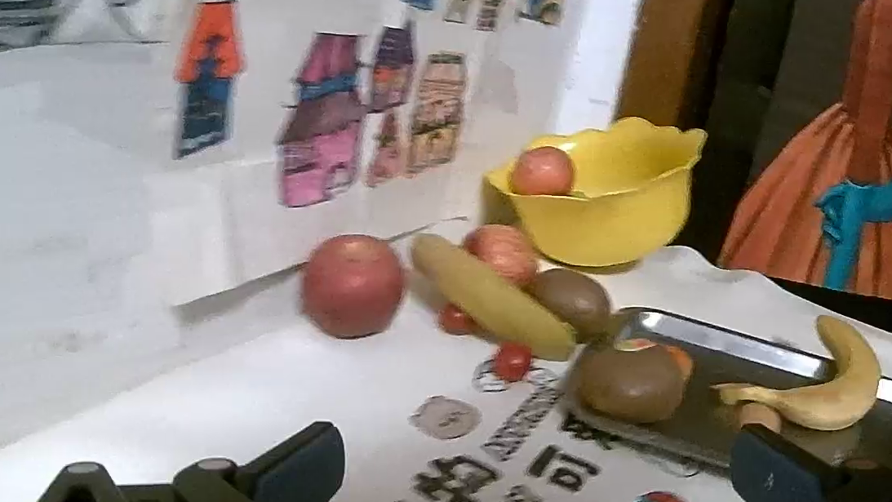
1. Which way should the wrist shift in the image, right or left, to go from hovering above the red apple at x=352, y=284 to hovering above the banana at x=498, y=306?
Right.
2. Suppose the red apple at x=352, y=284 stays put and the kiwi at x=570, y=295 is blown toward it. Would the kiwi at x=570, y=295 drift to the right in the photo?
No.
